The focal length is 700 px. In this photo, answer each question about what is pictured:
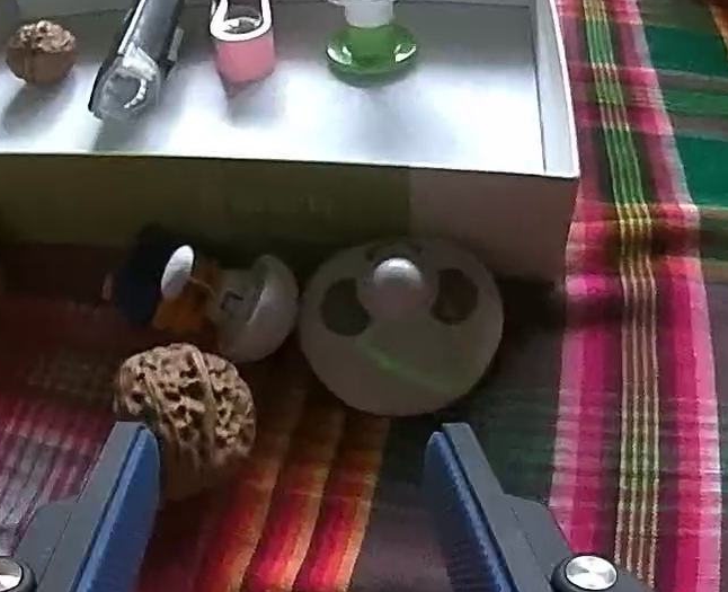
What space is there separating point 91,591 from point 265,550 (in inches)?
2.49

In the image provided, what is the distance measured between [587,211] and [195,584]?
0.140m

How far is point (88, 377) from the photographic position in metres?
0.163

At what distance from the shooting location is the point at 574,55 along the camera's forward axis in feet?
0.787

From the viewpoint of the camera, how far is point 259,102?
22.7 centimetres

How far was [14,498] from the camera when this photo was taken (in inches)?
5.56

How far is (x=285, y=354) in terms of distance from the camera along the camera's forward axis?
0.539 ft

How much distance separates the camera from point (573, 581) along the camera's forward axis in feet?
0.257

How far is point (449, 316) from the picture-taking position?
0.149m

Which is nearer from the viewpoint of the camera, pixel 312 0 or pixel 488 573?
pixel 488 573

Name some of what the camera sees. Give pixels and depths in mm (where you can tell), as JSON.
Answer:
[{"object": "shallow white tray", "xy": [556, 98]}, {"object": "white disc", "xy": [400, 324], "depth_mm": 147}, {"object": "pink clip", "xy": [242, 42], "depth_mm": 225}, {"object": "green-and-white spool", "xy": [366, 19], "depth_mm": 222}, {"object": "black cylinder", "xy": [139, 61], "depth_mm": 207}, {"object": "walnut", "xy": [40, 50], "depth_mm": 231}]

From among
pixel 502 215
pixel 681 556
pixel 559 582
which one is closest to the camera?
pixel 559 582

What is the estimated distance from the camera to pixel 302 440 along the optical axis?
150mm

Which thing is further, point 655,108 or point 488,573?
point 655,108

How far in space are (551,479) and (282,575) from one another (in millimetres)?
59

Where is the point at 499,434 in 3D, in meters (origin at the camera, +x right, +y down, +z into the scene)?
(0.030, 0.030, 0.149)

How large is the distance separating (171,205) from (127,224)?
1.7 cm

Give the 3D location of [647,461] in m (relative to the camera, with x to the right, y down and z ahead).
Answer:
(0.063, 0.037, 0.141)
